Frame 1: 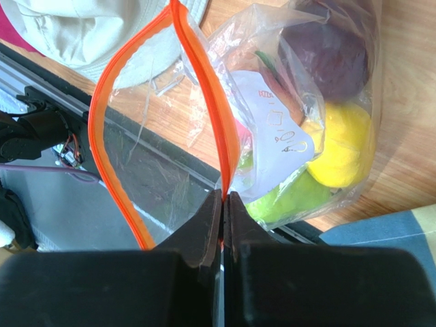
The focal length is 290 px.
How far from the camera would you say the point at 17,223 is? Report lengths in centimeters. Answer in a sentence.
The distance between the lens and the point at 17,223 is 81.0 cm.

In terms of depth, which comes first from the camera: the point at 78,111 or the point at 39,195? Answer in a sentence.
Weighing the point at 78,111 against the point at 39,195 for camera distance, the nearer is the point at 78,111.

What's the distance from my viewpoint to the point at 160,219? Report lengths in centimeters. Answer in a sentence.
The point at 160,219 is at a depth of 49.6 cm.

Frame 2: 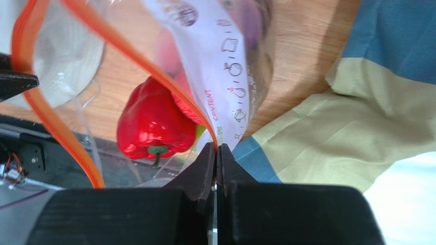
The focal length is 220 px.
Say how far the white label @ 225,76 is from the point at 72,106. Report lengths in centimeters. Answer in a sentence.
Between the white label @ 225,76 and the point at 72,106, the distance is 38.3 cm.

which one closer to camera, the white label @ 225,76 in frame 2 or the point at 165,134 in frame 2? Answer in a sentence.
Weighing the white label @ 225,76 in frame 2 against the point at 165,134 in frame 2 for camera distance, the nearer is the white label @ 225,76 in frame 2.

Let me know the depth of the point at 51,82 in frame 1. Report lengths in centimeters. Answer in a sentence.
The distance from the camera to the point at 51,82 in frame 1 is 52.7 cm.

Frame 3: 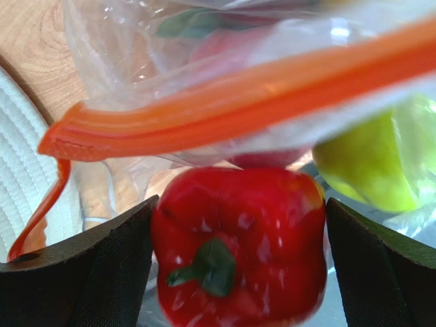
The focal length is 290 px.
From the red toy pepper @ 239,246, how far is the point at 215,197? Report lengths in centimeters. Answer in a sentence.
In the real scene, the red toy pepper @ 239,246 and the point at 215,197 are separated by 2.1 cm, point to point.

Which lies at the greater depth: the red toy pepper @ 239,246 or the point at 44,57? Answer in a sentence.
Of the red toy pepper @ 239,246 and the point at 44,57, the one sitting further away is the point at 44,57.

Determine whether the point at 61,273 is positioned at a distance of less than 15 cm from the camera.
Yes.

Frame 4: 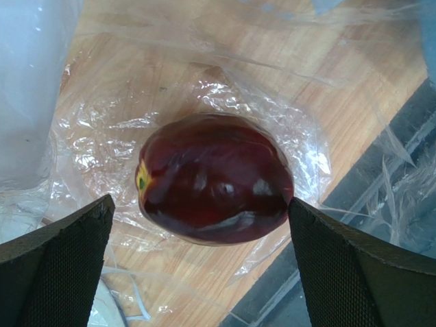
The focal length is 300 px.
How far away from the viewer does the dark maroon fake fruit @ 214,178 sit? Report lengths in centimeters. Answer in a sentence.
Looking through the camera, the dark maroon fake fruit @ 214,178 is about 13.8 cm away.

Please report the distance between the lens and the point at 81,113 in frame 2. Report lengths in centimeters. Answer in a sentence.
The camera is separated from the point at 81,113 in frame 2 by 41.2 cm.

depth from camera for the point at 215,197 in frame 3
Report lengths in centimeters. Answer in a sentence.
The distance between the lens and the point at 215,197 in frame 3 is 11.5 cm.

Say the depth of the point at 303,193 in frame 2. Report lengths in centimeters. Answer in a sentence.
The distance between the lens and the point at 303,193 in frame 2 is 3.3 cm.

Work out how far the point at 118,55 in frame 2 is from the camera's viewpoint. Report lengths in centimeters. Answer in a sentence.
The distance between the lens and the point at 118,55 in frame 2 is 35.6 cm.

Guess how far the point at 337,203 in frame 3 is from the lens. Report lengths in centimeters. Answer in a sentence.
Measured from the camera, the point at 337,203 in frame 3 is 12.9 cm away.

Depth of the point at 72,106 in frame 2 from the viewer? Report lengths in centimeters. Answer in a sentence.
Judging by eye, the point at 72,106 in frame 2 is 40.9 cm from the camera.

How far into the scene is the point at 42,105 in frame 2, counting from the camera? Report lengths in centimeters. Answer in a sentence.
In camera coordinates, the point at 42,105 in frame 2 has a depth of 18.4 cm.

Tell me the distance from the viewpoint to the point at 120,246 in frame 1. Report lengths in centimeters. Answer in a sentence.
In camera coordinates, the point at 120,246 in frame 1 has a depth of 61.2 cm.

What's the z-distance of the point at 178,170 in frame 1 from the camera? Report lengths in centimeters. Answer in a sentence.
The camera is separated from the point at 178,170 in frame 1 by 43.3 cm.

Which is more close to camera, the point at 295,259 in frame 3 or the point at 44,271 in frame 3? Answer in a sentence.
When the point at 295,259 in frame 3 and the point at 44,271 in frame 3 are compared by distance to the camera, the closer is the point at 44,271 in frame 3.

